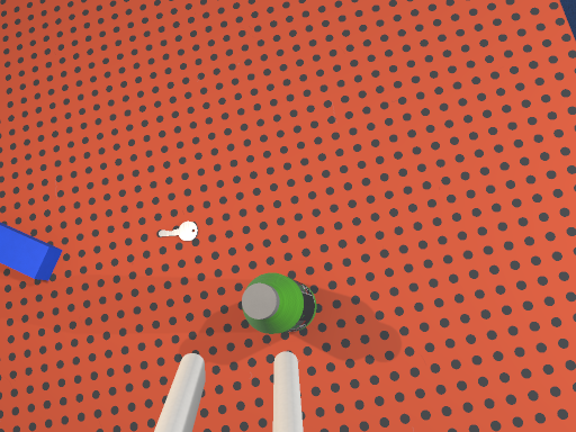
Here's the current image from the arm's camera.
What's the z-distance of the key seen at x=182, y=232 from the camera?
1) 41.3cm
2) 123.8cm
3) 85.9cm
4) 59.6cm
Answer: 4)
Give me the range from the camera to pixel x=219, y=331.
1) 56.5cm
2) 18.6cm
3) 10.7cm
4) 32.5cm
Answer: 1)
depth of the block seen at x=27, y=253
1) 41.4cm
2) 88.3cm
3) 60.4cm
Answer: 3)
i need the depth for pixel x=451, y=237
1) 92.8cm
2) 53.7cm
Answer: 2)
